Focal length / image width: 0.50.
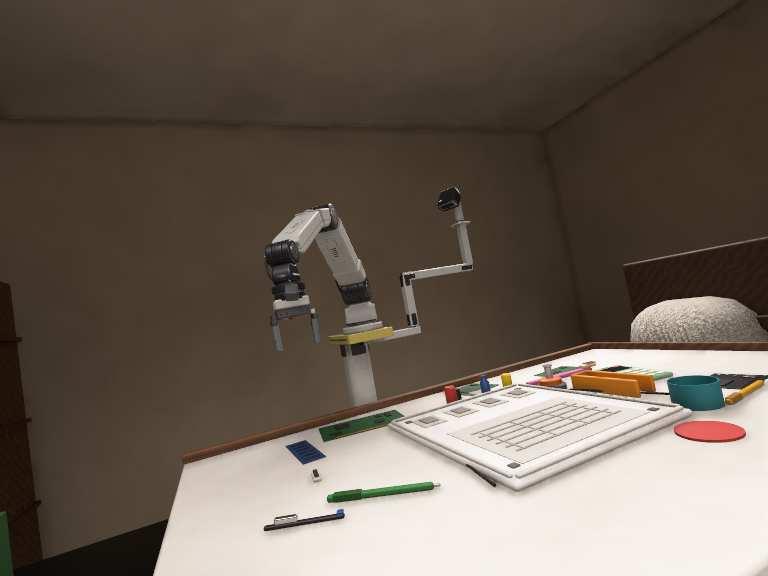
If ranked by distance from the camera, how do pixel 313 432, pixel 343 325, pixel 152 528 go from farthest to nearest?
pixel 343 325
pixel 313 432
pixel 152 528

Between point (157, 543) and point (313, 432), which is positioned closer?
point (157, 543)

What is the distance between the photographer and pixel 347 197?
9.322ft

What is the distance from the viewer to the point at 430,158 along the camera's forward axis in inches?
124.15

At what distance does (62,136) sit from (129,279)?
34.35 inches

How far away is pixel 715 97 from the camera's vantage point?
2.440 metres

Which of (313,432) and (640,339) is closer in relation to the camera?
(313,432)

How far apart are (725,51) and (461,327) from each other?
91.57 inches

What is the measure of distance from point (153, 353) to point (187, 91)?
4.811ft

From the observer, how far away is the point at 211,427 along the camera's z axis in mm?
2330

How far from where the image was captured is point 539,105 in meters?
3.126

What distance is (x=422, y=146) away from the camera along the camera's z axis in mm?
3139

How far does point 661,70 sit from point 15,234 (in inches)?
158.36

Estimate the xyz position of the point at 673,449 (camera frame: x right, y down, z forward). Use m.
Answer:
(0.511, 0.285, 0.706)

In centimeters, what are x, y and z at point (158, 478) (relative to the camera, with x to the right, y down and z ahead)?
(-124.0, 104.7, 220.0)

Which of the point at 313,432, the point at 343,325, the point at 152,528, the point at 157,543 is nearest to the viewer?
the point at 157,543

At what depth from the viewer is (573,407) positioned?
980 millimetres

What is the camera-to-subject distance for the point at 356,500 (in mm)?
729

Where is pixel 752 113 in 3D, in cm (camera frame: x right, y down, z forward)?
(211.1, -99.9, 229.1)

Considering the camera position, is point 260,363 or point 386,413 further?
point 260,363

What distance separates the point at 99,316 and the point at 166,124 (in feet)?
3.956

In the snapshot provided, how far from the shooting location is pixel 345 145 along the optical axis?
288.7 cm

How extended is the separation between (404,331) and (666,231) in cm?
239.0
